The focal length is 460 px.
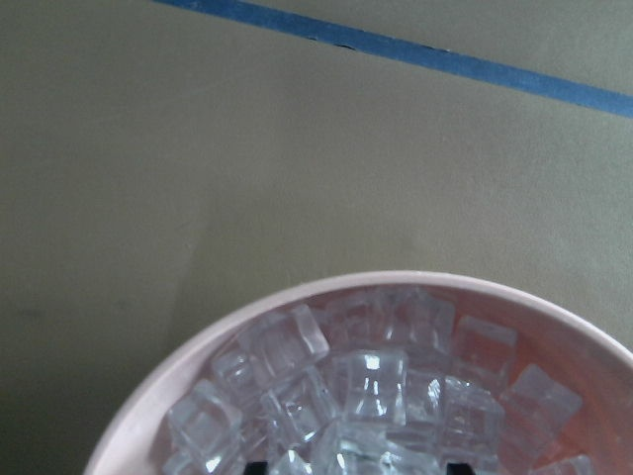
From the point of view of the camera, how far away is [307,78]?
0.226m

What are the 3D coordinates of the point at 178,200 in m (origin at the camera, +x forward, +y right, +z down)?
(0.230, -0.070, -0.018)

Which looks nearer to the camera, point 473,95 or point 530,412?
point 530,412

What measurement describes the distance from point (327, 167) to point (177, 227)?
0.266 ft

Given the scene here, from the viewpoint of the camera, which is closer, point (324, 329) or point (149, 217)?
point (324, 329)

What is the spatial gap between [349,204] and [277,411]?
0.104m

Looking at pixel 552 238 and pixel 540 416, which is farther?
pixel 552 238

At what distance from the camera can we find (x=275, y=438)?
174 mm

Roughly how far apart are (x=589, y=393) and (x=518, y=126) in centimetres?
12.6

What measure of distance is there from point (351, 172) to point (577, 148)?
0.111 m

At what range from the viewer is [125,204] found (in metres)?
0.230

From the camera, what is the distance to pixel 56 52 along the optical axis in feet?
0.748

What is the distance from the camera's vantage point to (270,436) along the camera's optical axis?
175mm

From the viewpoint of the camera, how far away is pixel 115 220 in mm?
231

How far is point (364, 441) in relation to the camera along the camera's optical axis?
0.167m

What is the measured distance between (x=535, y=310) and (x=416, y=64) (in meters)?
0.142

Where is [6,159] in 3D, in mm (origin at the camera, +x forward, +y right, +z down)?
(231, -158, -39)

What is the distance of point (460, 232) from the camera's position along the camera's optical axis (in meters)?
0.227

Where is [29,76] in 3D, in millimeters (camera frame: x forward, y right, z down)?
(229, -145, -80)

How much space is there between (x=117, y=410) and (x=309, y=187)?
0.150m

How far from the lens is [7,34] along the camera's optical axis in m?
0.228
